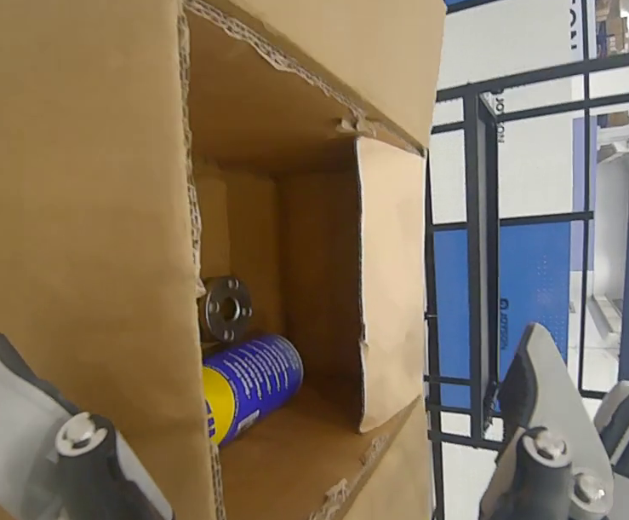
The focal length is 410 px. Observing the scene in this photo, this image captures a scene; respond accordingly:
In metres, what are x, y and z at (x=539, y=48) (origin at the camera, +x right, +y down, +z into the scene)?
(1.384, -1.305, 2.573)

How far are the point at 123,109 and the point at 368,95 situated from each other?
6.18 inches

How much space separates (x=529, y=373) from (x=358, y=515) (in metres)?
0.182

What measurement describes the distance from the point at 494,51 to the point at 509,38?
0.356 feet

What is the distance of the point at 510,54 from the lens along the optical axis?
104.61 inches

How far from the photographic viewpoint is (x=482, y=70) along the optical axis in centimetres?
276.5

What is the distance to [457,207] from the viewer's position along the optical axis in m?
2.913

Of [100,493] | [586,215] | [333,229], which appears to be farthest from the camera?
[586,215]

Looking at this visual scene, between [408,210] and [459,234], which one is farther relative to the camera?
[459,234]

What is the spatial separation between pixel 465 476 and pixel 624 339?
2.705 m

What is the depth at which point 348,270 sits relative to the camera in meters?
0.436

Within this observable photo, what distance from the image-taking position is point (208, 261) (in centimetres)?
35.6

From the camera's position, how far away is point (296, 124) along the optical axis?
0.264 m

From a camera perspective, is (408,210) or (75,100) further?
(408,210)

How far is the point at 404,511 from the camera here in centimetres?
29.8

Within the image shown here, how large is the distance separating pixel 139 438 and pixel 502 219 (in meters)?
3.046

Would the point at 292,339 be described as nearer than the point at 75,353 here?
No

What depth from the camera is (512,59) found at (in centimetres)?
265.7

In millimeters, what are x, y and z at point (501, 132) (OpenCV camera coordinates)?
(1245, -846, 2764)

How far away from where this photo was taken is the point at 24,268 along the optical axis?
114 millimetres

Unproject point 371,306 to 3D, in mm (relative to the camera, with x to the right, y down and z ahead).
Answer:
(46, 37, 326)

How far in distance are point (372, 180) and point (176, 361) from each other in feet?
0.792

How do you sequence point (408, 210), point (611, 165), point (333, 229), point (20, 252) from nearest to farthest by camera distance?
1. point (20, 252)
2. point (408, 210)
3. point (333, 229)
4. point (611, 165)
